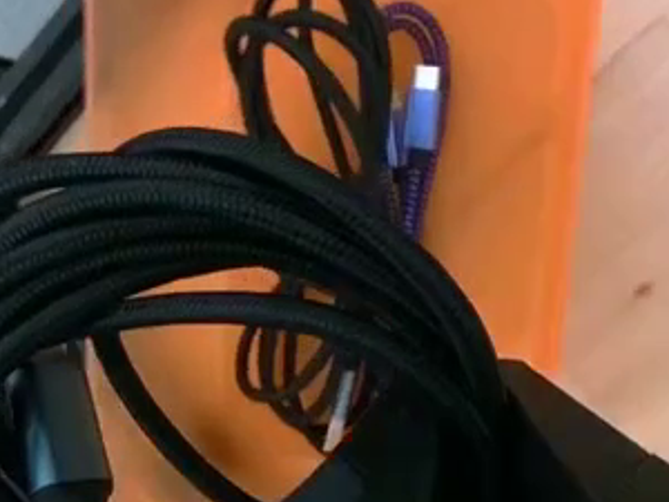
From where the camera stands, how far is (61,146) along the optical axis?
0.278 meters

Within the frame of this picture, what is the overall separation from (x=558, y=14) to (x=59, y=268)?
17.9 centimetres

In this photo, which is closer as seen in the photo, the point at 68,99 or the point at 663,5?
the point at 663,5

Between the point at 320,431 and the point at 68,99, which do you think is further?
the point at 68,99

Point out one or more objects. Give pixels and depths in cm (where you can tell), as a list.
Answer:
- blue-purple cable [411, 139]
- orange bin [545, 119]: 22.4 cm
- black cable [154, 251]

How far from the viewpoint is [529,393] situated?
89mm

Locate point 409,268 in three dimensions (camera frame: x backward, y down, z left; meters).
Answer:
(-0.091, 0.002, -0.010)

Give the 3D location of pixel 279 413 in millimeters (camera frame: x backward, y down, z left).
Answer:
(-238, 54, 17)

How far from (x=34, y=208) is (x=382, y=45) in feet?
0.415

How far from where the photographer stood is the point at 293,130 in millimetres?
239

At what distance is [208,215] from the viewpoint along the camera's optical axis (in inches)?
3.60

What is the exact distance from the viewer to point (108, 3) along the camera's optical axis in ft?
0.625

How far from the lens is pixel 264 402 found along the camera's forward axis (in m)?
0.241

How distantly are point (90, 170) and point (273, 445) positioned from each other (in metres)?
0.171

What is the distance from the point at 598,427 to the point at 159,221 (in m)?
0.058

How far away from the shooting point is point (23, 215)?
0.095m

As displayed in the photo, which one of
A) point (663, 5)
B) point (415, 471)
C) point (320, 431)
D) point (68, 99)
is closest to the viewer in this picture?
point (415, 471)

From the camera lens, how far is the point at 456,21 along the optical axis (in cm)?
22.8
